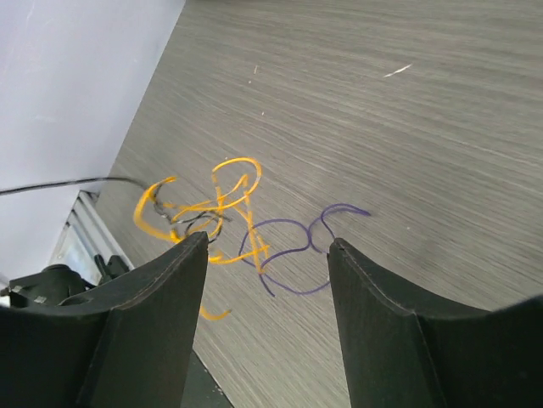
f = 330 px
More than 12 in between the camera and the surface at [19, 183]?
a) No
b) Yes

b

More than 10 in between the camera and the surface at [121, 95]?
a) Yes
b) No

a

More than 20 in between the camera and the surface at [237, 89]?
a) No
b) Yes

a

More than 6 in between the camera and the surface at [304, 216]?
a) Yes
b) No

a

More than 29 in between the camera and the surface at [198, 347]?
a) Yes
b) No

b

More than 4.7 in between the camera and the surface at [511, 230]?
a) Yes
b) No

a

